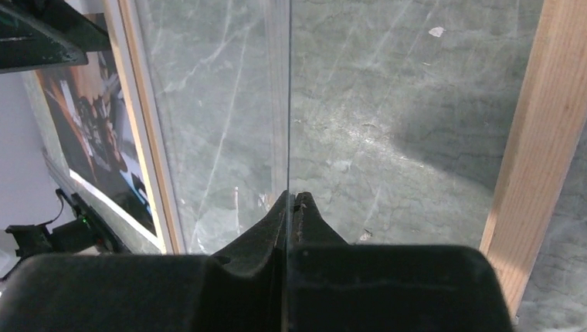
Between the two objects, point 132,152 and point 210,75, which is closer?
point 210,75

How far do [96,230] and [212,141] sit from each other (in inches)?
20.63

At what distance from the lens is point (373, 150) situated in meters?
0.171

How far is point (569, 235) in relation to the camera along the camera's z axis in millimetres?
122

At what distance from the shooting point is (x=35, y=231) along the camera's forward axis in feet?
2.036

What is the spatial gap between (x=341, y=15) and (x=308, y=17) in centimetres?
2.1

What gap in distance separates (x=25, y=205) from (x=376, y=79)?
3.276 ft

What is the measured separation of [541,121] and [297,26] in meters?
0.122

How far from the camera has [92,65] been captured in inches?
15.66

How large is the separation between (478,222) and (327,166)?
85mm

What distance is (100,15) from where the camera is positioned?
0.330 m

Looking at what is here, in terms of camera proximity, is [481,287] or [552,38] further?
[552,38]

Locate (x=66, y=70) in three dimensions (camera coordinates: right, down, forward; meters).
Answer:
(-0.318, -0.134, 0.477)

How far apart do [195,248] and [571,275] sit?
13.30 inches

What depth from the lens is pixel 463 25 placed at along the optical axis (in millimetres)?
123

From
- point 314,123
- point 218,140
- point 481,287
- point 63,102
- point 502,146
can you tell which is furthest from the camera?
point 63,102

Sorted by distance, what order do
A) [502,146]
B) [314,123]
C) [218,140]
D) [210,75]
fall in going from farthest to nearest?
[218,140] → [210,75] → [314,123] → [502,146]

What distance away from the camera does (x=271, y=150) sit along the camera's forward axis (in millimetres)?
228

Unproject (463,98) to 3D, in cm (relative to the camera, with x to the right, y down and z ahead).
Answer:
(6.9, -2.8, 13.2)

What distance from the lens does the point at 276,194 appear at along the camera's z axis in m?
0.242

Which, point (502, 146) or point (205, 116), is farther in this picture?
point (205, 116)

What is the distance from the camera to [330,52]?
169 mm

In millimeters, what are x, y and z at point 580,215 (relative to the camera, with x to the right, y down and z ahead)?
(106, 18, 117)
